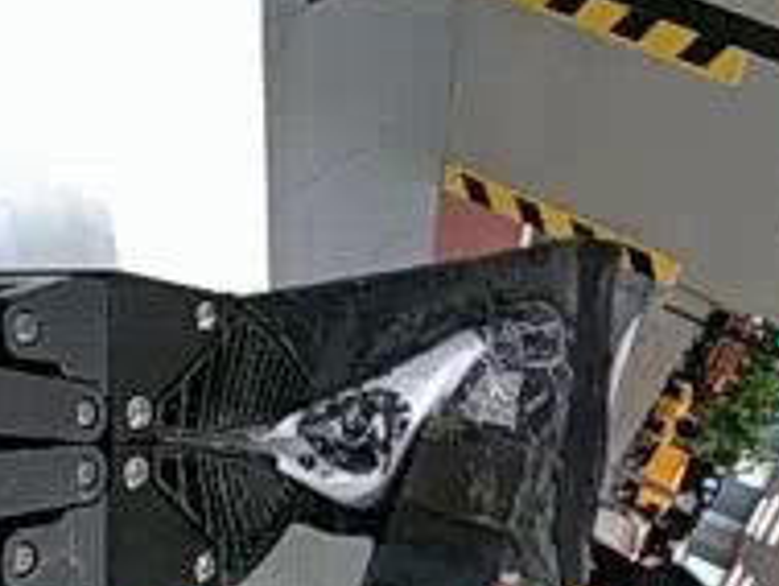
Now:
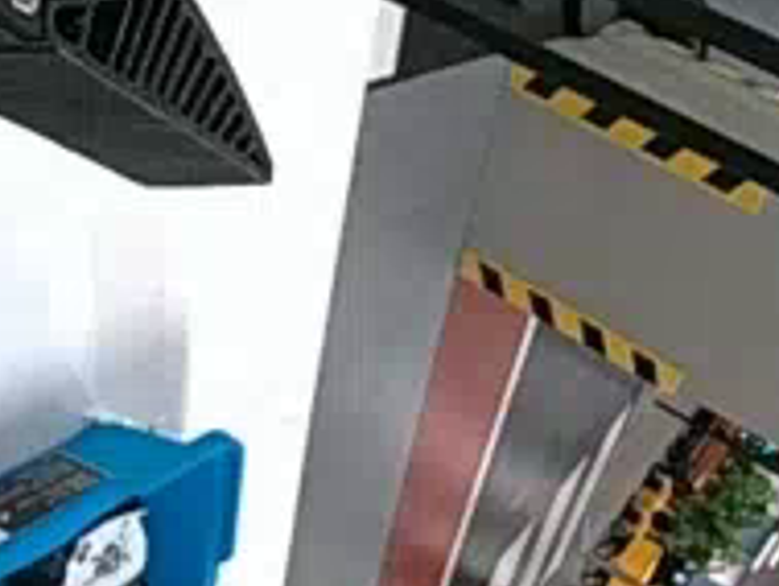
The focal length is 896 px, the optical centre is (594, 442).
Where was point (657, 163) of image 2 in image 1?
[629, 44]
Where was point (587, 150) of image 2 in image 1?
[555, 42]
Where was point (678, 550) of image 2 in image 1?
[705, 455]
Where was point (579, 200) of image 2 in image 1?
[553, 95]
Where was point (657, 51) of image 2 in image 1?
out of view
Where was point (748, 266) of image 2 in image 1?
[734, 142]
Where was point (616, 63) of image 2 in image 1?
out of view
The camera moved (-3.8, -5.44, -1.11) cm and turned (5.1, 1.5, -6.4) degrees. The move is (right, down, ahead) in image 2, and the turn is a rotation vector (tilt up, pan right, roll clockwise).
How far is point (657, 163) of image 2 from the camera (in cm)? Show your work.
Match in image 1: (629, 44)
Lens distortion: small
Corrected for the turn = (629, 44) rotated by (-5.1, -1.5, 6.4) degrees = (643, 141)
Disparity in y = 141 - 163 = -22 px
Pixels from centre = 141 - 442 = -301 px
Depth = (focal length * move down - pixels from centre * move ahead) / disparity = (896 * (-5.44) - (-301) * (-1.11)) / (-22) = (-4874.24 - 334.11) / (-22) = -5208.35 / (-22) = 236.7 cm
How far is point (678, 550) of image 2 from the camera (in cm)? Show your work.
Match in image 1: (705, 455)
Lens distortion: small
Corrected for the turn = (705, 455) rotated by (-5.1, -1.5, 6.4) degrees = (675, 546)
Disparity in y = 546 - 550 = -4 px, too small to triangulate
Estimated depth ≈ 934.2 cm
